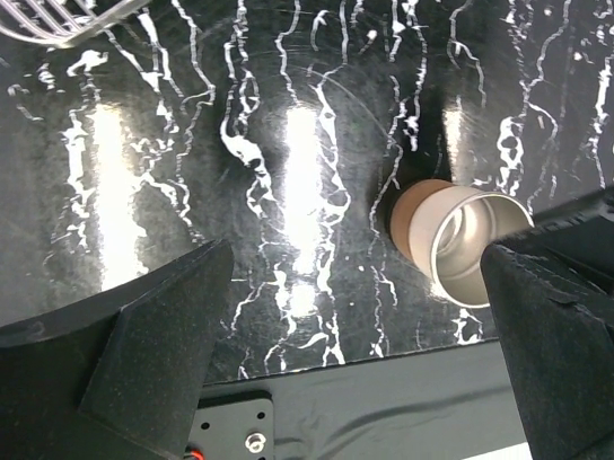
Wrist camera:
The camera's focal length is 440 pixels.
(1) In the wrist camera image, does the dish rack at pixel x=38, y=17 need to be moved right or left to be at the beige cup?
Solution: right
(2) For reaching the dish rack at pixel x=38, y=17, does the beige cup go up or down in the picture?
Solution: up
